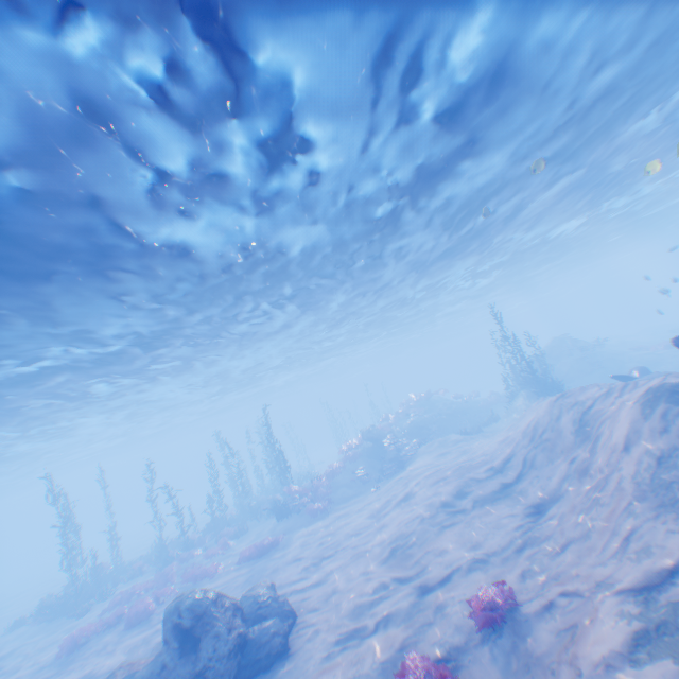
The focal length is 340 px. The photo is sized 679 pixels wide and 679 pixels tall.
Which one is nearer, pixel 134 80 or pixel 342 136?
pixel 134 80

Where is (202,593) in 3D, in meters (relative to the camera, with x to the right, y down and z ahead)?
(-3.97, 7.34, 9.80)

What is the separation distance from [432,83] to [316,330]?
21669mm

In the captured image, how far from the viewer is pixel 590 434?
10.6 metres

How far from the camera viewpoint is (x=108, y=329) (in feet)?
50.9

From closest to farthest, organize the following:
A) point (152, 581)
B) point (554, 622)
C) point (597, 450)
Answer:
point (554, 622) < point (597, 450) < point (152, 581)

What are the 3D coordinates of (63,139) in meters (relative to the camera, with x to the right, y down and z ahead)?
(-5.71, -4.13, 7.02)

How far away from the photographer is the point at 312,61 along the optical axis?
7359mm

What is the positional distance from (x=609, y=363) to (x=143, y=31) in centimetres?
3604

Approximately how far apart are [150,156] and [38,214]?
329 centimetres

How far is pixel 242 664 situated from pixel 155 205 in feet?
41.4

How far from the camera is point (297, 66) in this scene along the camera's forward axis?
7352 millimetres

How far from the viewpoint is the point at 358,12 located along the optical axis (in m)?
6.77

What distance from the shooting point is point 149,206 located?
9.53m

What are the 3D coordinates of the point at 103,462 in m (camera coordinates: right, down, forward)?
(-45.11, 23.42, 64.88)

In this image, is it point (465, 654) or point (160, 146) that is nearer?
point (465, 654)

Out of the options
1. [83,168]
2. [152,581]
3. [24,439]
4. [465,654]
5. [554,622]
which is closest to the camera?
[554,622]

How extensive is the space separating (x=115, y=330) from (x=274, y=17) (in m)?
14.4

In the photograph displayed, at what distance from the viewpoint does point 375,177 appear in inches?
474

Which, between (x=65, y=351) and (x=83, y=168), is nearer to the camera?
(x=83, y=168)

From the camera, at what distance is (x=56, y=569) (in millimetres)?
42656

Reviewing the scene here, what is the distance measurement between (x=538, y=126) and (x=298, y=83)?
1001 cm

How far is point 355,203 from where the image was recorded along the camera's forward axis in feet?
43.1
